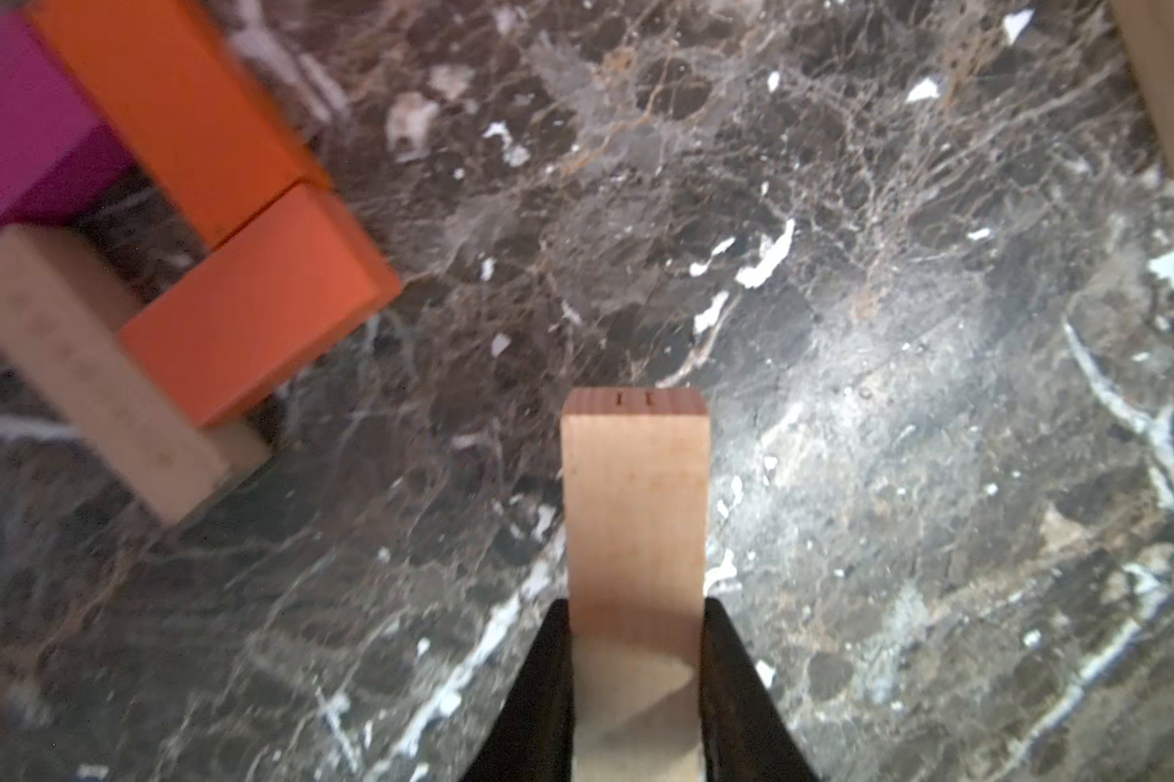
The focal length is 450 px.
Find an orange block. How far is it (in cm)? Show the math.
Pixel: (299, 278)
Edges: (162, 388), (361, 228)
Apparent size = √((361 − 162)² + (388 − 228)²) = 255 px
Real size ≈ 6.4 cm
Depth = focal length × real size / apparent size = 450 × 6.4 / 255 = 11.3 cm
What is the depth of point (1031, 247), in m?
0.13
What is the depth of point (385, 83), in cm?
11.9
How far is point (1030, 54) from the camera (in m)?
0.12
